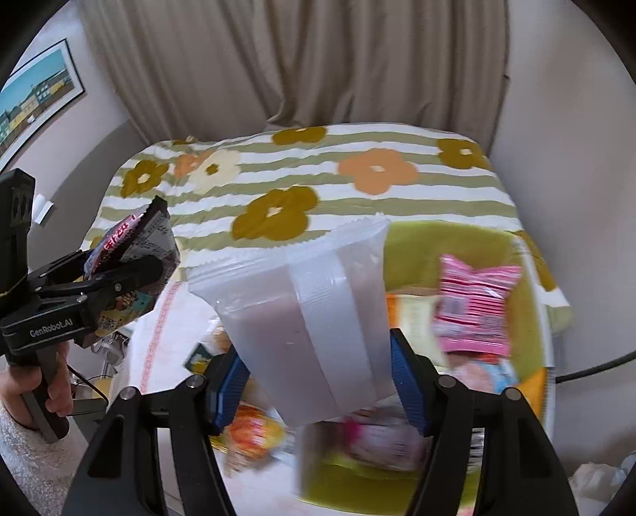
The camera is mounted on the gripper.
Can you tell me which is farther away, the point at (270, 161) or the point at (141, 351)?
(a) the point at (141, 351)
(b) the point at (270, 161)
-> (b) the point at (270, 161)
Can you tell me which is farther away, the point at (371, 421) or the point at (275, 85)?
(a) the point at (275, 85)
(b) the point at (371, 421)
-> (a) the point at (275, 85)
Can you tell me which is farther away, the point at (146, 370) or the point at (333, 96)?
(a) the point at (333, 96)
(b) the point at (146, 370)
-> (a) the point at (333, 96)
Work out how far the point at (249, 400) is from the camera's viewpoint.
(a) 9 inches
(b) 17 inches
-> (a) 9 inches
